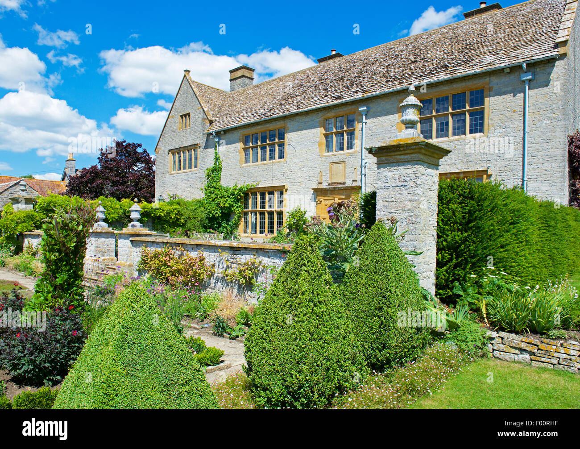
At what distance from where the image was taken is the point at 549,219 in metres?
9.05

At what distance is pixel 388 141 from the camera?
5902 millimetres

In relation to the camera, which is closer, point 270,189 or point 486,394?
point 486,394

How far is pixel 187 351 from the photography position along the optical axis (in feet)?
10.5

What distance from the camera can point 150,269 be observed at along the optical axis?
10.1 m

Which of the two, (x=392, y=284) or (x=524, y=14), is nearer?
(x=392, y=284)

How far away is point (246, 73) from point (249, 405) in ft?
76.4

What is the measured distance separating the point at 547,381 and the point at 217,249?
6.75 metres

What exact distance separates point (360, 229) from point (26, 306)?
17.9 ft

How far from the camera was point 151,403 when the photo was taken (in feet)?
9.50

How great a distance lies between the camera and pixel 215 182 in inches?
764

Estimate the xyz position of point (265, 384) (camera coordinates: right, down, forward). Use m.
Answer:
(-0.24, 1.59, 3.62)

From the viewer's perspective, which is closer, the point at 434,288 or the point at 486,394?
the point at 486,394

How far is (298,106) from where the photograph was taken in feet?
53.7

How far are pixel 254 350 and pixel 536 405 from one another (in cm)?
314

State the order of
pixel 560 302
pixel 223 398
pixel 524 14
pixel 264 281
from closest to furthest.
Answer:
pixel 223 398, pixel 560 302, pixel 264 281, pixel 524 14

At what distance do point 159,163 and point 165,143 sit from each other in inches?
54.2

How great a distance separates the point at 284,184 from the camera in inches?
659

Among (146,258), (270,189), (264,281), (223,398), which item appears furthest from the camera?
(270,189)

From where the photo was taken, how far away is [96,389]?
287 cm

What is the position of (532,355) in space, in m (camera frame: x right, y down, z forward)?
(3.44, 1.86, 5.15)

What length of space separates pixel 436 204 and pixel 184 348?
15.5 ft
